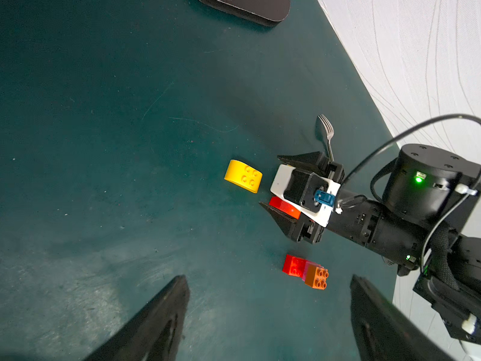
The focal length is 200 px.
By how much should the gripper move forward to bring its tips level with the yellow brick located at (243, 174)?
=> 221 mm
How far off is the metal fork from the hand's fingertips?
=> 419 mm
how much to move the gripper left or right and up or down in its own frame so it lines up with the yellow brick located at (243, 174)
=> 44 mm left, 56 mm down
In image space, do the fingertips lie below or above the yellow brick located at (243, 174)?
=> below
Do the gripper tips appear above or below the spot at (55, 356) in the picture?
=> above
